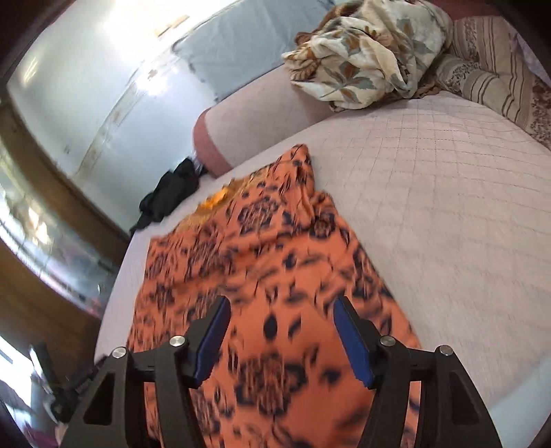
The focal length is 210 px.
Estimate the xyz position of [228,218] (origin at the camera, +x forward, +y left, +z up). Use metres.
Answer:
(0.350, 0.085, 0.039)

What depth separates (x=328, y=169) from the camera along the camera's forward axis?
0.328 meters

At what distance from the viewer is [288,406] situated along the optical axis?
14.1 cm

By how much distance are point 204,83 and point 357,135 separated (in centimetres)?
68.3

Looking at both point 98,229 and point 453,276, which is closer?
point 453,276

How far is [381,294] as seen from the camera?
0.522ft

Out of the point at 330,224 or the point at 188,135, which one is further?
the point at 188,135

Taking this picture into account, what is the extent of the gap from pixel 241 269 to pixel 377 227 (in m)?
0.178

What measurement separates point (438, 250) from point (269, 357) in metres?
0.188

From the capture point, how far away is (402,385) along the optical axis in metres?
0.048

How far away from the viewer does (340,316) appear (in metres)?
0.102

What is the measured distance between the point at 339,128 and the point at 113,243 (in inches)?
49.81

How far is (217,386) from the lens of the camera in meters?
0.183

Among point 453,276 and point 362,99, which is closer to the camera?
point 453,276

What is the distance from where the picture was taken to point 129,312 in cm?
42.7

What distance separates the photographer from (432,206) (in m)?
0.184

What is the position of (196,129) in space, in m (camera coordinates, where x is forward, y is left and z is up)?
(0.602, 0.278, 0.378)

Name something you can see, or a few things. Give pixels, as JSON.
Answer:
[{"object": "leaf-patterned blanket", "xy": [368, 52]}]
